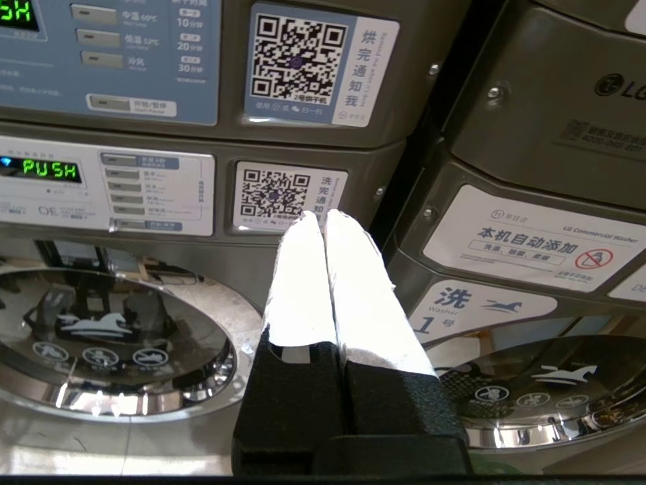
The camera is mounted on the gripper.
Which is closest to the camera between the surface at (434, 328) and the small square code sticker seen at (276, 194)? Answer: That would be the small square code sticker seen at (276, 194).
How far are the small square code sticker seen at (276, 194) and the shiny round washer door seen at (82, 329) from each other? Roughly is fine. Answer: Close to 39cm.
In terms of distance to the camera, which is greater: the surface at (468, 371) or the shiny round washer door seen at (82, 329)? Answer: The surface at (468, 371) is the farther one.
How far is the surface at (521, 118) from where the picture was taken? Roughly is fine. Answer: Around 35cm.
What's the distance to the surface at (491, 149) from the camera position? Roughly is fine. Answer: Looks like 37cm.
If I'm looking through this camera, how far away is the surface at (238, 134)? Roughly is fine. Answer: 35cm.
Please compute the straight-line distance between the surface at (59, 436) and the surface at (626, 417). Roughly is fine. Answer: About 113cm apart.
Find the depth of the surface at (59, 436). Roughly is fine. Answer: The camera is 90cm from the surface at (59, 436).
